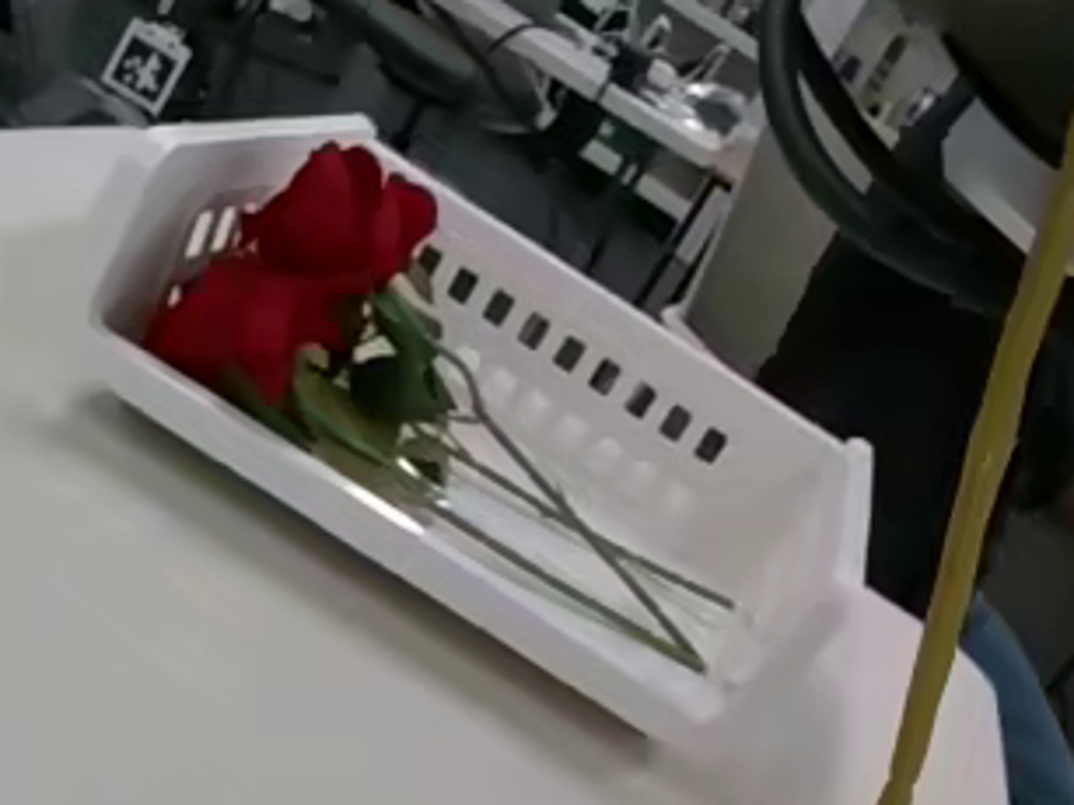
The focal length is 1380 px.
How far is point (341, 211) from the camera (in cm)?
63.4
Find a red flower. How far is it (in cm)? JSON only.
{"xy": [229, 320], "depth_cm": 60.4}
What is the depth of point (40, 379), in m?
0.608
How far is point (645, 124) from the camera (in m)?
2.672
